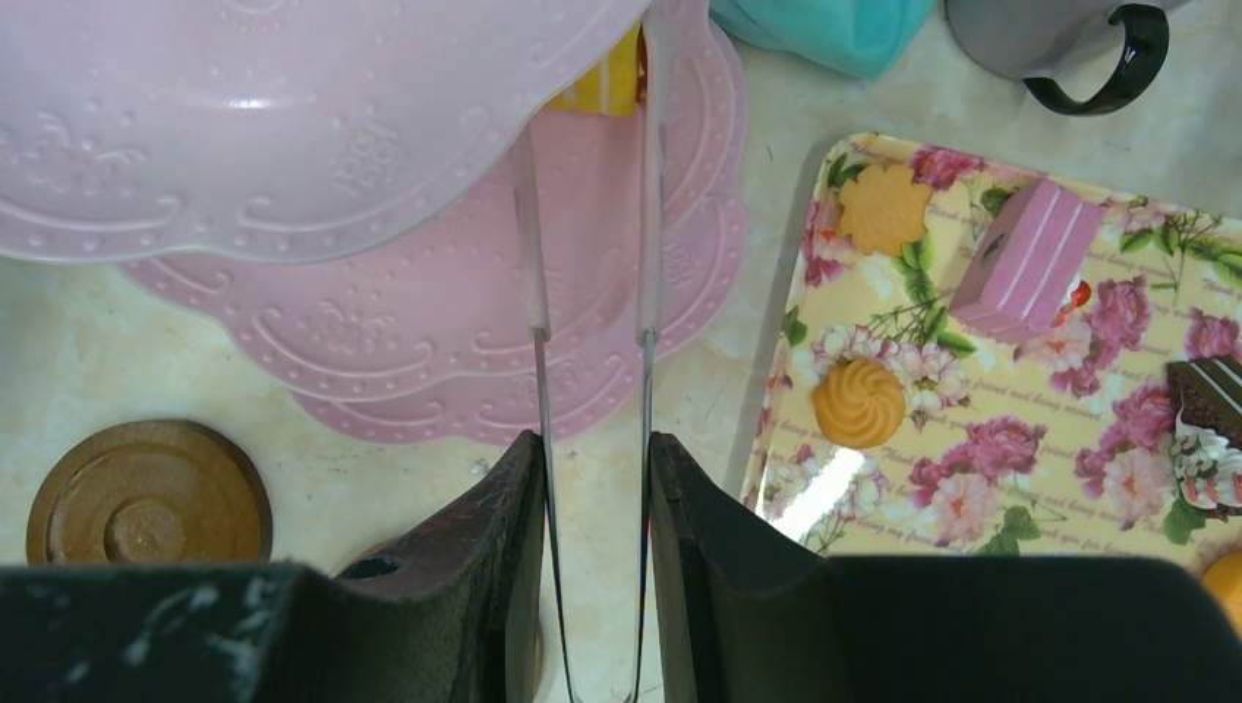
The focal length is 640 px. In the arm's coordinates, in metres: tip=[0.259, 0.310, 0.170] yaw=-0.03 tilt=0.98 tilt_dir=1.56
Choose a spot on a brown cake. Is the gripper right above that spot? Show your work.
Brown cake: at (1204, 380)
Where the gripper would land: (616, 433)
Error right in the picture ≈ 0.268 m
Error up in the picture ≈ 0.025 m
Picture right, in the arm's axes = (cos(yaw), sin(yaw)) = (cos(-0.03), sin(-0.03)) = (1.000, -0.030)
Picture up, in the arm's axes = (-sin(yaw), cos(yaw)) = (0.030, 1.000)
Move = error right * picture right + error up * picture up = 0.268 * (1.000, -0.030) + 0.025 * (0.030, 1.000) = (0.269, 0.017) m
Goal = tip + move = (0.259, 0.310) + (0.269, 0.017) = (0.528, 0.327) m
Length of the move = sqrt(0.269^2 + 0.017^2) = 0.270 m
Lined up (within 0.02 m)? 0.270 >= 0.02, so no
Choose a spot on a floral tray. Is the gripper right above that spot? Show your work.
Floral tray: at (1024, 467)
Where the gripper would land: (616, 433)
Error right in the picture ≈ 0.192 m
Error up in the picture ≈ -0.015 m
Picture right, in the arm's axes = (cos(yaw), sin(yaw)) = (cos(-0.03), sin(-0.03)) = (1.000, -0.030)
Picture up, in the arm's axes = (-sin(yaw), cos(yaw)) = (0.030, 1.000)
Move = error right * picture right + error up * picture up = 0.192 * (1.000, -0.030) + (-0.015) * (0.030, 1.000) = (0.192, -0.021) m
Goal = tip + move = (0.259, 0.310) + (0.192, -0.021) = (0.451, 0.289) m
Length of the move = sqrt(0.192^2 + (-0.021)^2) = 0.193 m
Lined up (within 0.02 m)? 0.193 >= 0.02, so no
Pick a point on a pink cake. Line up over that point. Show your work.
Pink cake: at (1020, 279)
Where the gripper would land: (616, 433)
Error right in the picture ≈ 0.175 m
Error up in the picture ≈ 0.067 m
Picture right, in the arm's axes = (cos(yaw), sin(yaw)) = (cos(-0.03), sin(-0.03)) = (1.000, -0.030)
Picture up, in the arm's axes = (-sin(yaw), cos(yaw)) = (0.030, 1.000)
Move = error right * picture right + error up * picture up = 0.175 * (1.000, -0.030) + 0.067 * (0.030, 1.000) = (0.177, 0.062) m
Goal = tip + move = (0.259, 0.310) + (0.177, 0.062) = (0.436, 0.372) m
Length of the move = sqrt(0.177^2 + 0.062^2) = 0.188 m
Lined up already (within 0.02 m)? 0.188 >= 0.02, so no
